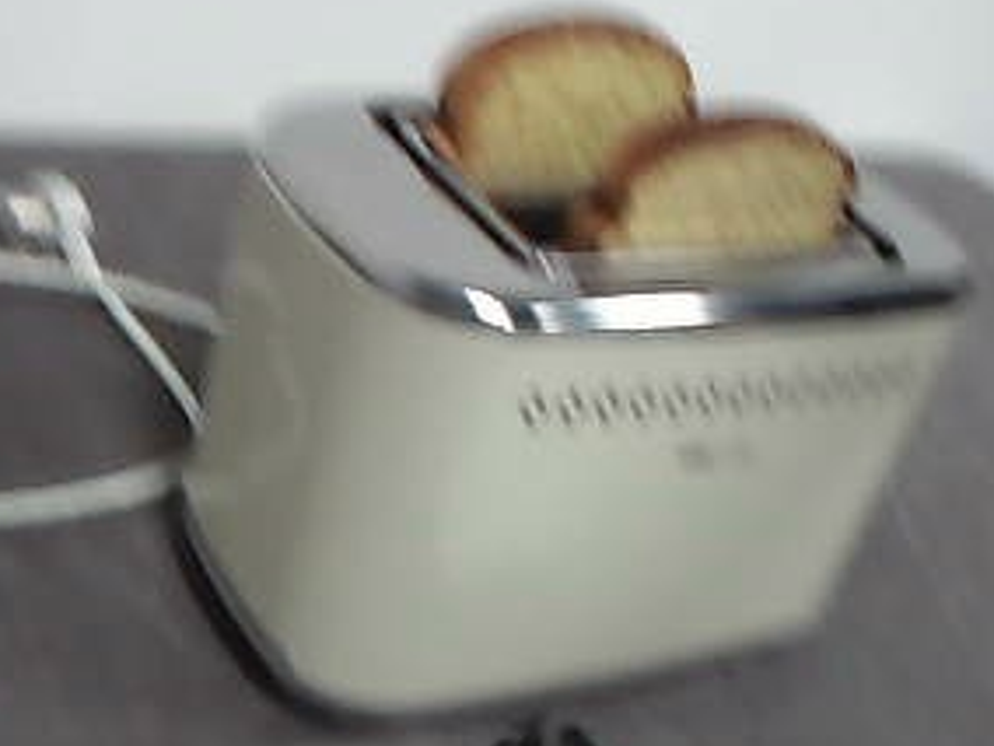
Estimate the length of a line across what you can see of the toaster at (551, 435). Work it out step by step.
Actual span ≈ 24.9 cm
Edge pixels: (206, 377), (879, 491)
Span in the image = √((879 − 206)² + (491 − 377)²) = 683 px
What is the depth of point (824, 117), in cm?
119.7
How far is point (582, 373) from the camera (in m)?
0.468
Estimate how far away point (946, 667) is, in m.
0.676
